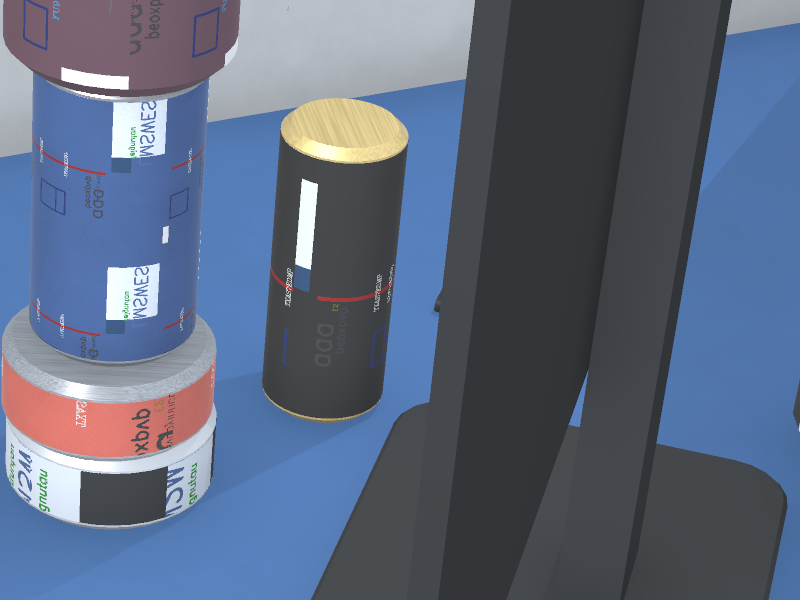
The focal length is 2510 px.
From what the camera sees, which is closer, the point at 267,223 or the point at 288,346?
the point at 288,346

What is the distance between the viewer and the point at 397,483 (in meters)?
1.034

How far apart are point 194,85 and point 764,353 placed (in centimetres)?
36.2

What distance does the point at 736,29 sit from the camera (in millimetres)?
1476

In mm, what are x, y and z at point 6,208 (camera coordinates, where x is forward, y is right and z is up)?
(1221, -191, 44)

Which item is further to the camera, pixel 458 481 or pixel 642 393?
pixel 642 393

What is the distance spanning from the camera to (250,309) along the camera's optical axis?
1161 millimetres

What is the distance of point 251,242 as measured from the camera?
3.983 ft

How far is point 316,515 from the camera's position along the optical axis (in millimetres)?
1026

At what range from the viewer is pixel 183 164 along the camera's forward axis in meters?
0.943

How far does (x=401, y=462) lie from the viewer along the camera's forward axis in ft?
3.435

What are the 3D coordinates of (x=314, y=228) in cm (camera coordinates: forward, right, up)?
(103.3, -3.5, 2.9)

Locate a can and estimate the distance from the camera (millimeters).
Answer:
(115,221), 941 millimeters

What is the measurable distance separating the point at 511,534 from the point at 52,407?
260mm

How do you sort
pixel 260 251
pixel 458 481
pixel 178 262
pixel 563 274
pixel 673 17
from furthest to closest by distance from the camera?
pixel 260 251 > pixel 178 262 > pixel 673 17 > pixel 563 274 > pixel 458 481

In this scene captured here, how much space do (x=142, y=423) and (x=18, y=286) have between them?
8.16 inches

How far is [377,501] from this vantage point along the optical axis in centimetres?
102.1

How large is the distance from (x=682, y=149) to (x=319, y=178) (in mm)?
209
